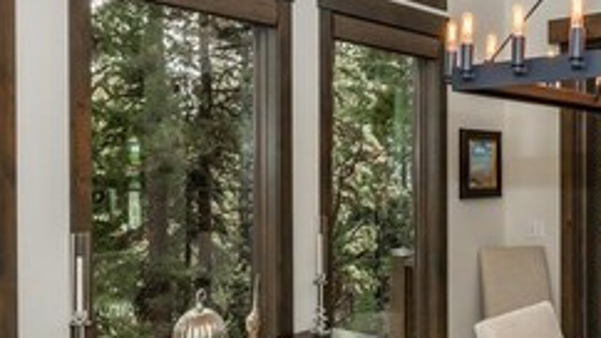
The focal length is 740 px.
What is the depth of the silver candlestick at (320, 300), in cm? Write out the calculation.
Edge pixels: (322, 272), (322, 336)
Real span: about 31.2 cm
Span in the image = 336 - 272 = 64 px
Distance = focal length * real span / span in the image = 740 * 31.2 / 64 = 360.8 cm
